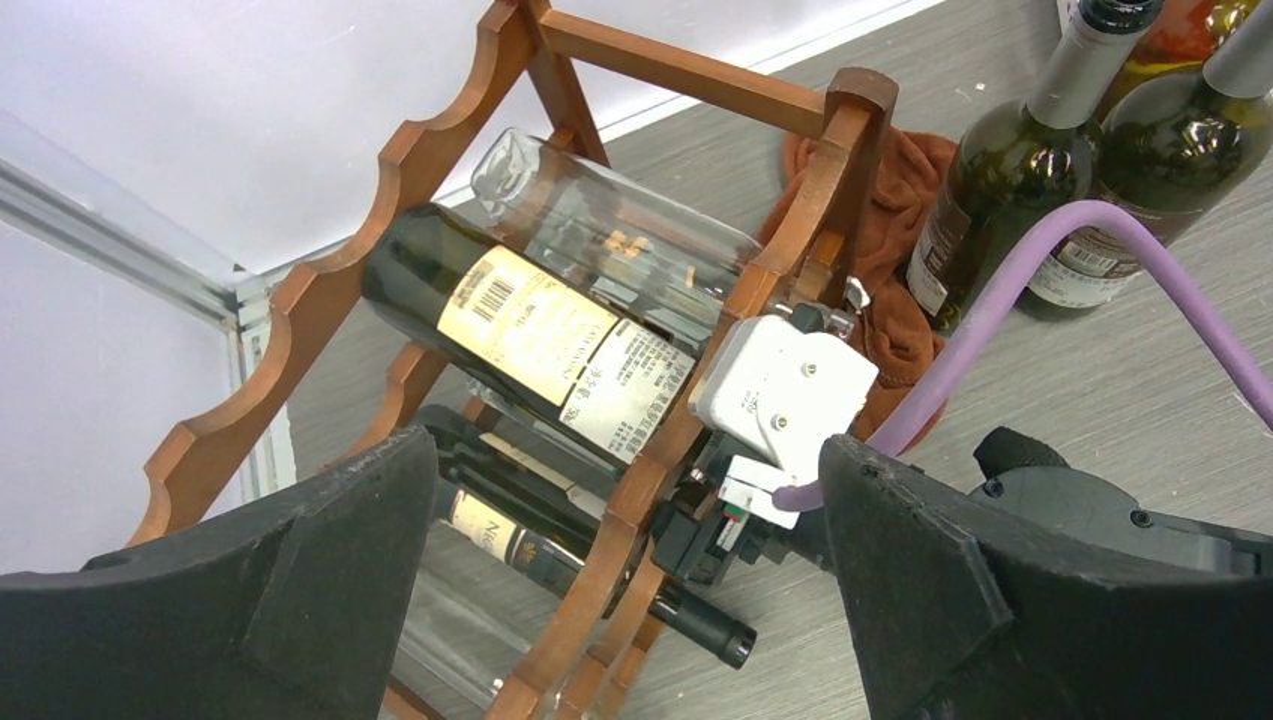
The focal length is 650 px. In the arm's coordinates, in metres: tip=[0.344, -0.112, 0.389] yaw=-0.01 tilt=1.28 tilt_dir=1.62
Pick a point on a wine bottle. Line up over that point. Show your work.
Wine bottle: pixel (511, 503)
Where the gripper would land: (726, 579)
Offset right in the picture: about -0.142 m
Offset up in the picture: about 0.046 m
Picture right, in the arm's axes = (cos(yaw), sin(yaw)) = (cos(-0.01), sin(-0.01)) = (1.000, -0.010)
Picture up, in the arm's axes = (-sin(yaw), cos(yaw)) = (0.010, 1.000)
Move = offset right * picture right + offset up * picture up = -0.142 * (1.000, -0.010) + 0.046 * (0.010, 1.000) = (-0.142, 0.047) m
Goal = tip + move = (0.344, -0.112) + (-0.142, 0.047) = (0.202, -0.065) m
Length of the move = sqrt((-0.142)^2 + 0.047^2) = 0.150 m
Lined up to begin with (within 0.02 m)? 0.150 >= 0.02, so no
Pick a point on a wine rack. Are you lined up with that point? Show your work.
Wine rack: pixel (418, 158)
Where the gripper would land: (726, 579)
Offset right in the picture: about -0.139 m
Offset up in the picture: about 0.197 m
Picture right, in the arm's axes = (cos(yaw), sin(yaw)) = (cos(-0.01), sin(-0.01)) = (1.000, -0.010)
Picture up, in the arm's axes = (-sin(yaw), cos(yaw)) = (0.010, 1.000)
Move = offset right * picture right + offset up * picture up = -0.139 * (1.000, -0.010) + 0.197 * (0.010, 1.000) = (-0.137, 0.198) m
Goal = tip + move = (0.344, -0.112) + (-0.137, 0.198) = (0.207, 0.086) m
Length of the move = sqrt((-0.137)^2 + 0.198^2) = 0.241 m
Lined up (within 0.02 m)? 0.241 >= 0.02, so no
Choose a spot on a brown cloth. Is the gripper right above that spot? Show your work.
Brown cloth: pixel (895, 338)
Where the gripper would land: (726, 579)
Offset right in the picture: about 0.137 m
Offset up in the picture: about 0.166 m
Picture right, in the arm's axes = (cos(yaw), sin(yaw)) = (cos(-0.01), sin(-0.01)) = (1.000, -0.010)
Picture up, in the arm's axes = (-sin(yaw), cos(yaw)) = (0.010, 1.000)
Move = offset right * picture right + offset up * picture up = 0.137 * (1.000, -0.010) + 0.166 * (0.010, 1.000) = (0.139, 0.165) m
Goal = tip + move = (0.344, -0.112) + (0.139, 0.165) = (0.483, 0.053) m
Length of the move = sqrt(0.139^2 + 0.165^2) = 0.216 m
Lined up (within 0.02 m)? 0.216 >= 0.02, so no
